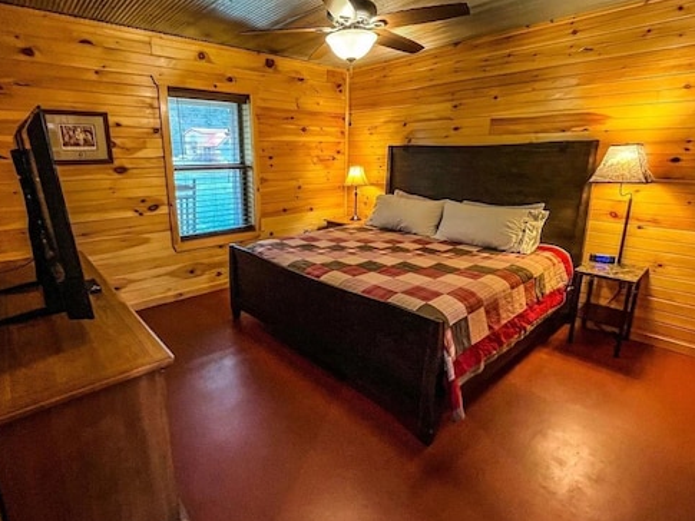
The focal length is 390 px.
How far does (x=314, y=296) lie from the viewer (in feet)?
7.77

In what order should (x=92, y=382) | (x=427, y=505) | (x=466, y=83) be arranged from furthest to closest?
1. (x=466, y=83)
2. (x=427, y=505)
3. (x=92, y=382)

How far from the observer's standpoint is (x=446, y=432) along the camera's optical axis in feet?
6.70

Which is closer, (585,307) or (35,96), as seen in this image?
(35,96)

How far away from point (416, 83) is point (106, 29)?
2.80 m

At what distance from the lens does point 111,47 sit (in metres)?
2.74

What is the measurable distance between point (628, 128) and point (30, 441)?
368cm

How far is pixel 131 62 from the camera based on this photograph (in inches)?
112

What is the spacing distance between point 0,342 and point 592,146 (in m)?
3.65

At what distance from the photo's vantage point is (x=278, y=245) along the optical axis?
298 cm

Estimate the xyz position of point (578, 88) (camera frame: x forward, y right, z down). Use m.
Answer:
(3.02, 1.72, -1.32)

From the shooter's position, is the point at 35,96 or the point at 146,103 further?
the point at 146,103

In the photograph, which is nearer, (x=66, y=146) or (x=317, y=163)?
(x=66, y=146)

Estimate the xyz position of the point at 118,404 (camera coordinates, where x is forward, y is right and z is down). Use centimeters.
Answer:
(115, -71, 44)

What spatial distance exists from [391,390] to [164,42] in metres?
3.19

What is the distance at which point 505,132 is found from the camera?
344 centimetres

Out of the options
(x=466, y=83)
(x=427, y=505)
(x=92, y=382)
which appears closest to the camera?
(x=92, y=382)

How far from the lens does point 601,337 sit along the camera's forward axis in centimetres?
313

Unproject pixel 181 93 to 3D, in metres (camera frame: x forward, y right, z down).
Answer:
(3.21, -1.49, -1.49)

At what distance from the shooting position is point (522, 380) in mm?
2532

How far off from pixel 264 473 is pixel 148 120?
9.21 feet

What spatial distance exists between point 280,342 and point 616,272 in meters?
2.38

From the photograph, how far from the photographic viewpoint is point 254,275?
2861mm
